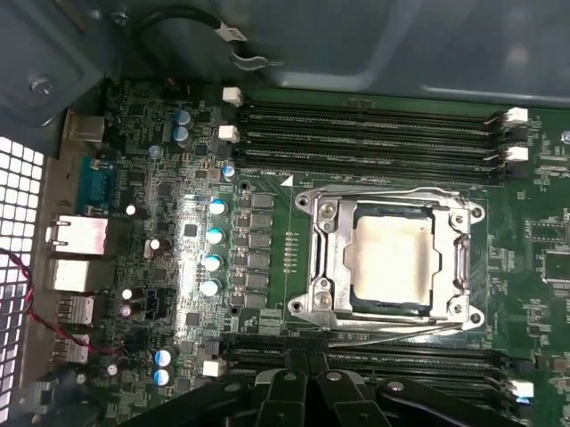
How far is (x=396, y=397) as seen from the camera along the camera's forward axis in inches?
4.15

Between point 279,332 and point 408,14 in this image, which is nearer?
point 408,14

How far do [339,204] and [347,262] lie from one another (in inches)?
1.22

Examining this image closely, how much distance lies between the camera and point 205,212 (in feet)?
0.625

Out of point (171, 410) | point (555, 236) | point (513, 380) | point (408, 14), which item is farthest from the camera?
point (555, 236)

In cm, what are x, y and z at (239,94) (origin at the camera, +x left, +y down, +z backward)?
(2.4, -6.4, -18.2)

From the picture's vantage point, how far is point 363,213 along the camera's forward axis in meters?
0.188

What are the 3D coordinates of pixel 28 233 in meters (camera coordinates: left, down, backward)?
(0.109, 0.007, -0.148)

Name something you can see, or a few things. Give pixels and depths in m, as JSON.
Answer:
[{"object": "metal-framed socket", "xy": [322, 258], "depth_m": 0.184}, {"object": "cpu", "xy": [391, 256], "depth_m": 0.182}]

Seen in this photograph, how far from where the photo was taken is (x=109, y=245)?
16.5cm

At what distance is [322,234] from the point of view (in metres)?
0.186

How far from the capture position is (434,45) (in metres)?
0.155

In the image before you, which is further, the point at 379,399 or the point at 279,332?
the point at 279,332

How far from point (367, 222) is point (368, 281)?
0.099 ft

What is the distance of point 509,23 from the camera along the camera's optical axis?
13.7 centimetres

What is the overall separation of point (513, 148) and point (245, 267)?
151 mm

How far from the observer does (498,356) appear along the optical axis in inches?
7.05
